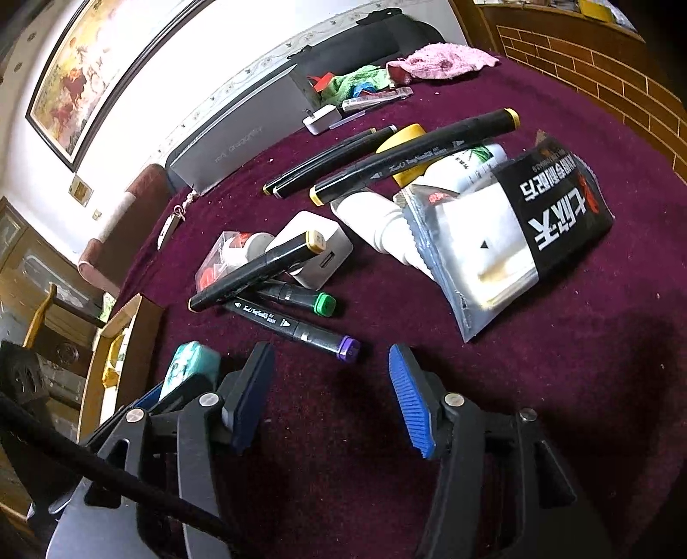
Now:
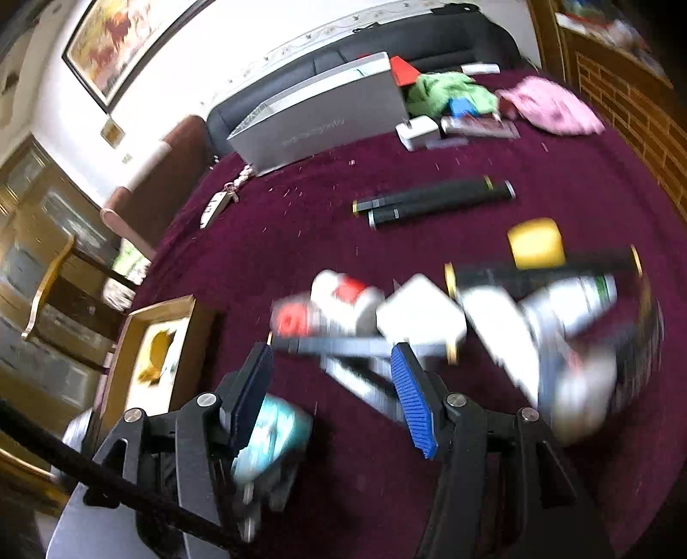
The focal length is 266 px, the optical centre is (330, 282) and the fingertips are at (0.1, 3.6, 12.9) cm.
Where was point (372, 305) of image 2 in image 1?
[261, 242]
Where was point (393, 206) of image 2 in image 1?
[292, 174]
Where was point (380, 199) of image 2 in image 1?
[283, 173]
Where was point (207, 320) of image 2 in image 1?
[156, 315]
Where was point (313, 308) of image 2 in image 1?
[220, 263]
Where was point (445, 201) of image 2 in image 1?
[333, 155]
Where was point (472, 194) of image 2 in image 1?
[357, 142]
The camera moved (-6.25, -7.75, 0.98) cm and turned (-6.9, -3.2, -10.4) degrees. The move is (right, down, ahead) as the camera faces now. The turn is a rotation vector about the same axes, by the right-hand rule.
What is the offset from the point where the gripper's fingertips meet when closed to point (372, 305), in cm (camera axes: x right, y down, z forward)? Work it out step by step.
In image 1: (261, 242)
Lens distortion: small
With the camera's turn undone = (261, 242) rotated by (6.9, 3.2, 10.4) degrees = (286, 199)
Disparity in y = 199 - 305 = -106 px
Pixels from centre = 199 - 282 = -83 px
Depth = (focal length · move down - pixels from centre · move ahead) / disparity = (266 · (-7.75) - (-83) · 0.98) / (-106) = (-2061.5 - (-81.34)) / (-106) = -1980.16 / (-106) = 18.7 cm
Right of the camera = (x - centre x) · depth / focal length = (372 - 330) · 18.7 / 266 = 3.0 cm
Down from the camera = (y - centre y) · depth / focal length = (305 - 282) · 18.7 / 266 = 1.6 cm
Offset = (right, down, depth) - fingertips = (3.0, 1.6, 18.7) - (0.1, 3.6, 12.9) = (2.9, -2.0, 5.8) cm
If I closed now, would that point be between the fingertips? no
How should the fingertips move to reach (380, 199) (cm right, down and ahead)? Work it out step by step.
In image 1: (283, 173)
Lens distortion: too large to triangulate
Estimated depth ≈ 25.3 cm
Right of the camera ≈ 5.0 cm
Down from the camera ≈ -8.3 cm
Offset = (right, down, depth) - fingertips = (5.0, -8.3, 25.3) - (0.1, 3.6, 12.9) = (4.9, -11.9, 12.4) cm
If I closed now, would that point be between the fingertips? no
